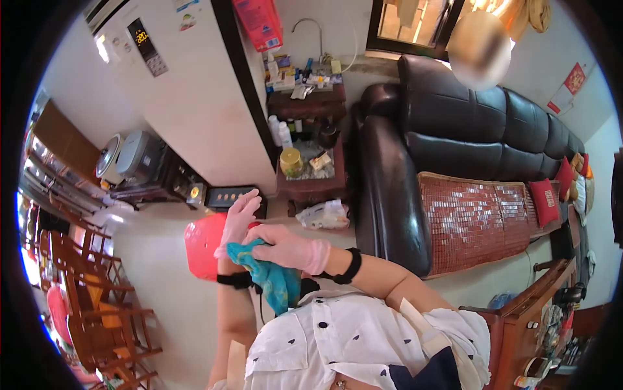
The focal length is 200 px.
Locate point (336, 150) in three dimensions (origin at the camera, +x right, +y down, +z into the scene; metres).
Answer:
(0.067, -0.240, 0.996)

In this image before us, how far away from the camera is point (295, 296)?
1.274 feet

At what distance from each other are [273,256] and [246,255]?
0.043 metres

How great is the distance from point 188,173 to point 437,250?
1.582 m

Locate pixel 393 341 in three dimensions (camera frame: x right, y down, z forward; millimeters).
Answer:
(85, 175, 186)

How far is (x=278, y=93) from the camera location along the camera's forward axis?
30.17 inches

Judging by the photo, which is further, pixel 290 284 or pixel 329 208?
pixel 329 208

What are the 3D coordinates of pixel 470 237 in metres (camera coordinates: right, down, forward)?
(0.853, 0.230, 0.919)

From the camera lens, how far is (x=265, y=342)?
224mm

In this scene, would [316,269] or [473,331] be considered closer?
[473,331]

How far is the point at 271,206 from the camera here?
133.4 centimetres

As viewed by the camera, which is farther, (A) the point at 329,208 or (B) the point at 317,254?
(A) the point at 329,208

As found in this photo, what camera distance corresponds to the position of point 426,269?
2.366 ft

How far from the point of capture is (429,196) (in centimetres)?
98.8

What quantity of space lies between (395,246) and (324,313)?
512 mm

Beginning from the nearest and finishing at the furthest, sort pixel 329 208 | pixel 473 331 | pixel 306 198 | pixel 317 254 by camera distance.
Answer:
pixel 473 331, pixel 317 254, pixel 306 198, pixel 329 208

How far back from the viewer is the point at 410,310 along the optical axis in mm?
236

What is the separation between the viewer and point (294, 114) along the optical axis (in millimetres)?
831

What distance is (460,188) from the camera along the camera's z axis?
1.013 m

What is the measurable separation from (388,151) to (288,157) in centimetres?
44.5

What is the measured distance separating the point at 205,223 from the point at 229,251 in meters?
0.783

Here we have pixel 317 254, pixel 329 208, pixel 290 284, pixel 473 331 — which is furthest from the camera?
pixel 329 208

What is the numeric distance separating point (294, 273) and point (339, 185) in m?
0.625
